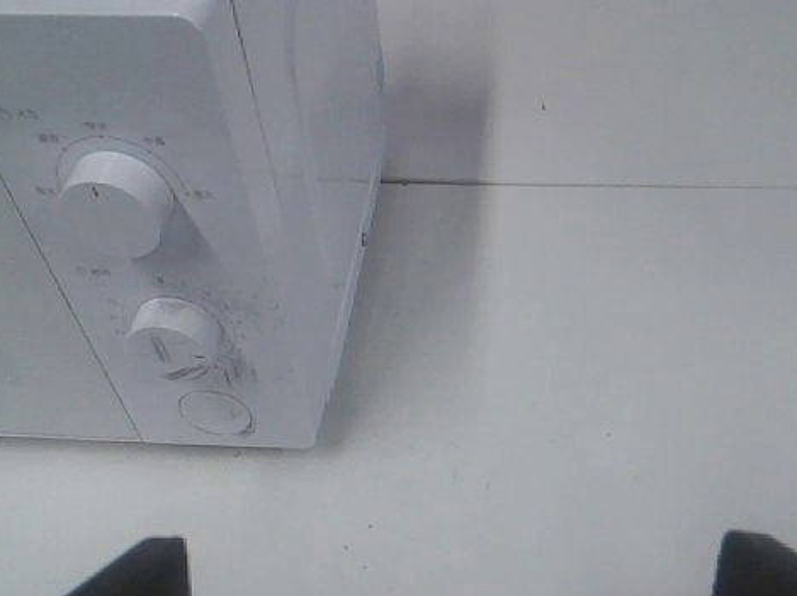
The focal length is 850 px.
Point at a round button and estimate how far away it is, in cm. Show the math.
Position in the image: (116, 204)
Opposite edges: (96, 253), (133, 156)
Size in the image = √((133 − 96)² + (253 − 156)²) = 104 px
Actual size ≈ 4.0 cm
Distance from the camera = focal length × actual size ÷ size in the image = 850 × 4.0 ÷ 104 = 32.7 cm
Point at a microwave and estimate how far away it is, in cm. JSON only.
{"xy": [141, 179], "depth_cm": 30.3}
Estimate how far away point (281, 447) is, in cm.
46.0
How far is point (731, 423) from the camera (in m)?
0.464
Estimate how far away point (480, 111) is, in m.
0.659
